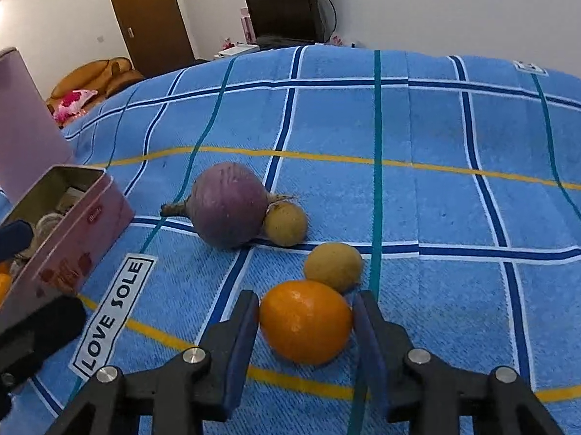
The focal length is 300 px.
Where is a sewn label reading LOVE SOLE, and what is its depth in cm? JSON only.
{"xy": [114, 320], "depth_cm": 15.1}
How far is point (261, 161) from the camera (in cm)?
22.8
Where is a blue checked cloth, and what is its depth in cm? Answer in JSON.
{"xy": [422, 120], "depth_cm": 21.5}
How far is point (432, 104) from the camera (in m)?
0.212
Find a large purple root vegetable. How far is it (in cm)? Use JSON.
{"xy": [230, 204], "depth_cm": 15.6}
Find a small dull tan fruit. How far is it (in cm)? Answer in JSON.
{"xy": [333, 267], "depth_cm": 13.5}
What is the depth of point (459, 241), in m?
0.151
